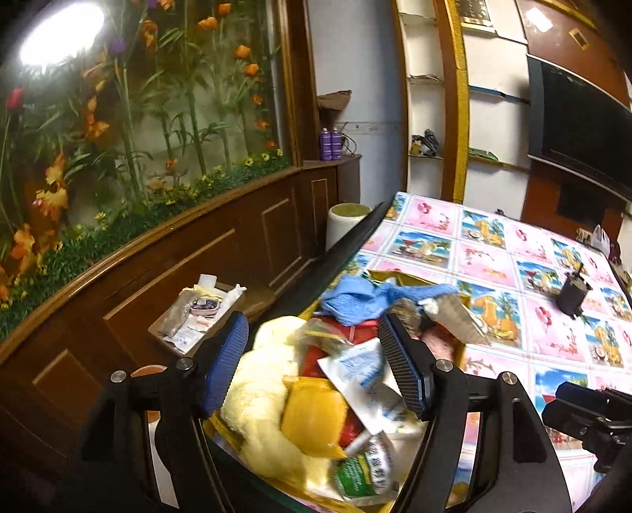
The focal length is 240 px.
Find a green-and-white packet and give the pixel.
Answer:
(367,465)

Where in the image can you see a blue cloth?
(355, 300)

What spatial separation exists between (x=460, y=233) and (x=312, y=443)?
0.533m

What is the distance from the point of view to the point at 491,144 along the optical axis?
3.721 feet

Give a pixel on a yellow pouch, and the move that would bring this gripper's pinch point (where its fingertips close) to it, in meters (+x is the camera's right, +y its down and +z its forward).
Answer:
(314, 414), offset (0.001, 0.092, 0.037)

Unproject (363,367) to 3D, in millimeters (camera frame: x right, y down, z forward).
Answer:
(44, 97, 198)

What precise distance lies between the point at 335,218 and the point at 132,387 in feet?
4.249

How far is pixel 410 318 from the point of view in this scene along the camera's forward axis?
9.34 inches

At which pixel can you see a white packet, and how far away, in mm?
[355, 375], 194 mm

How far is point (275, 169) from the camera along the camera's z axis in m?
1.236

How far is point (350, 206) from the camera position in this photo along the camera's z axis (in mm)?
1443

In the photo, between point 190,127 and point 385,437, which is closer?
point 385,437

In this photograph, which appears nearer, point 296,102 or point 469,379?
point 469,379

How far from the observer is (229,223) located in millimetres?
1001

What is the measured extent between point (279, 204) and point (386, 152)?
0.905 meters

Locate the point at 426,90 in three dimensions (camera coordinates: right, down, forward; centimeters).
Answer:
(72.3, -106.8, 115.4)

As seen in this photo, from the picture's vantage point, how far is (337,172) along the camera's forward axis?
4.768 ft

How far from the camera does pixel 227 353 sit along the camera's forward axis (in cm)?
8.6

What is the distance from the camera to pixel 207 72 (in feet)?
2.431

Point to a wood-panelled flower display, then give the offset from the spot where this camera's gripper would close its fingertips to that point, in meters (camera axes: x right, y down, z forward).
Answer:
[138,118], offset (-0.606, -0.519, 0.446)

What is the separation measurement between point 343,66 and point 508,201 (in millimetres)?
1516

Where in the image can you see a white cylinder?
(347, 225)

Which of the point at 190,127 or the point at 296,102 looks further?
the point at 296,102
